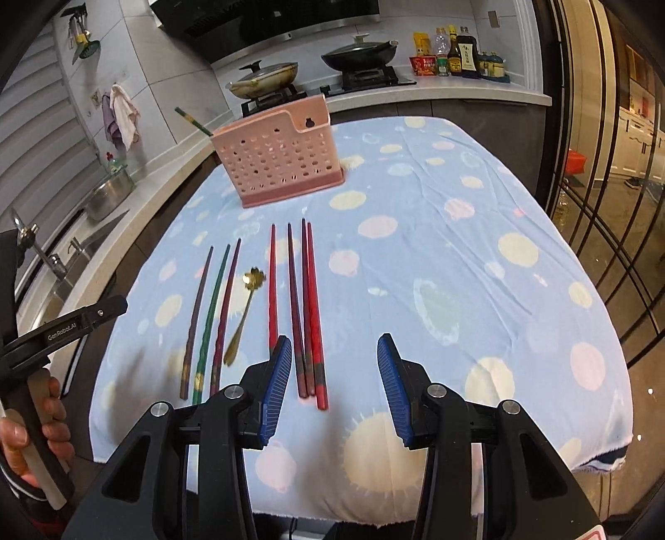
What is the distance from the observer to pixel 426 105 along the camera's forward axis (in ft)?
2.195

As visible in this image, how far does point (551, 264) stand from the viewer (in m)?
0.207

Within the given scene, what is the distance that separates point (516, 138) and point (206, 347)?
112.9 cm

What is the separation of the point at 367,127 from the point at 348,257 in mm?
420

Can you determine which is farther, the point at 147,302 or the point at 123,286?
the point at 123,286

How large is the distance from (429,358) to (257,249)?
0.252m

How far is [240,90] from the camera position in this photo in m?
0.793

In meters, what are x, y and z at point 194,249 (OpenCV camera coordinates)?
(-0.231, -0.050, 0.381)

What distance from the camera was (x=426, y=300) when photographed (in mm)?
223

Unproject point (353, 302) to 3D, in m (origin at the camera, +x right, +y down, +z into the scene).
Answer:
(0.018, 0.022, 0.243)

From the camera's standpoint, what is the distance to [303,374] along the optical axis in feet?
0.668

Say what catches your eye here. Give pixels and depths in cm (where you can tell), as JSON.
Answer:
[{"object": "pink perforated utensil holder", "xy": [281, 160], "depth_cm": 35.7}, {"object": "glass door", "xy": [615, 207]}, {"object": "gold spoon", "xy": [253, 279], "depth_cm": 28.9}]

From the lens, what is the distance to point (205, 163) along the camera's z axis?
30.08 inches

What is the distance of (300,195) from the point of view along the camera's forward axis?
401mm

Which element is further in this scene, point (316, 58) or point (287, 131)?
point (316, 58)

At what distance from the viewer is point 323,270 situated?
0.916ft

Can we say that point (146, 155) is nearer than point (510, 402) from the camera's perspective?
No

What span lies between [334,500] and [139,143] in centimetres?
123.7
